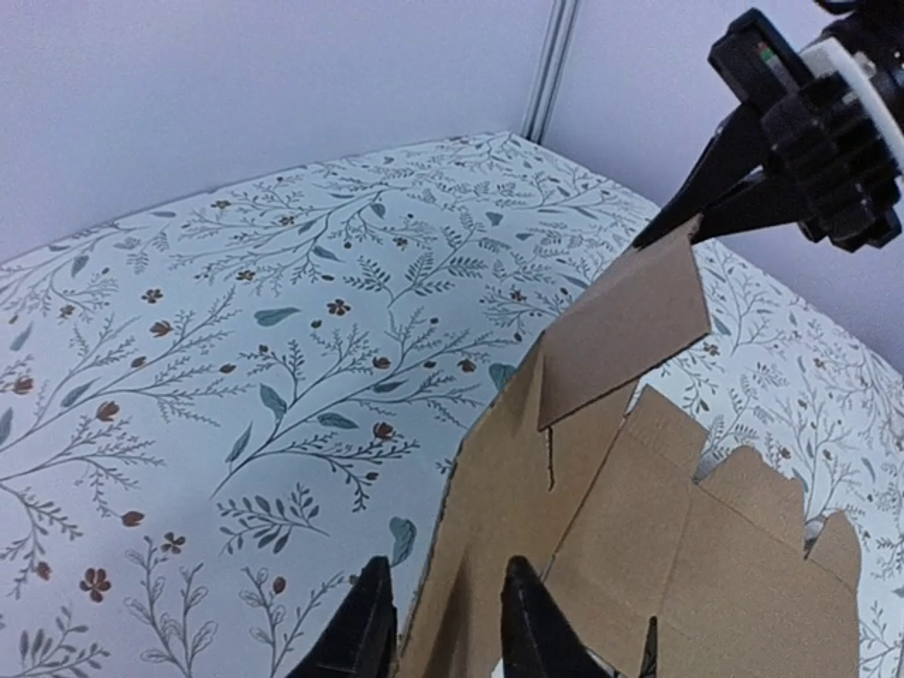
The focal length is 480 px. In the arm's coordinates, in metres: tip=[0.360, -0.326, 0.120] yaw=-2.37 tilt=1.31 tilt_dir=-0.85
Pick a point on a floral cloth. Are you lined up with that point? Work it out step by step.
Floral cloth: at (249, 370)
Going straight down, the gripper lands at: (396, 669)
Offset right in the image ≈ -0.103 m
Offset up in the image ≈ 0.159 m
Image right, in the arm's axes = (cos(yaw), sin(yaw)) = (cos(-2.37), sin(-2.37)) = (-0.717, -0.697)
Image up, in the arm's axes = (-sin(yaw), cos(yaw)) = (0.697, -0.717)
Move = offset right · image right + offset up · image up = -0.103 · (-0.717, -0.697) + 0.159 · (0.697, -0.717) = (0.185, -0.042) m
Target = tip + move = (0.360, -0.326) + (0.185, -0.042) = (0.545, -0.368) m
Distance to move = √(0.185² + (-0.042)²) = 0.190 m
Lined up (within 0.02 m)? 0.190 ≥ 0.02, so no
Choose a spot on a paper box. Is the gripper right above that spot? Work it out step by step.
Paper box: at (572, 486)
Going straight down, the gripper lands at: (396, 669)
Offset right in the image ≈ 0.074 m
Offset up in the image ≈ 0.080 m
Image right, in the arm's axes = (cos(yaw), sin(yaw)) = (cos(-2.37), sin(-2.37)) = (-0.717, -0.697)
Image up, in the arm's axes = (-sin(yaw), cos(yaw)) = (0.697, -0.717)
Move = offset right · image right + offset up · image up = 0.074 · (-0.717, -0.697) + 0.080 · (0.697, -0.717) = (0.003, -0.109) m
Target = tip + move = (0.360, -0.326) + (0.003, -0.109) = (0.363, -0.435) m
Distance to move = √(0.003² + (-0.109)²) = 0.109 m
Lined up (within 0.02 m)? 0.109 ≥ 0.02, so no
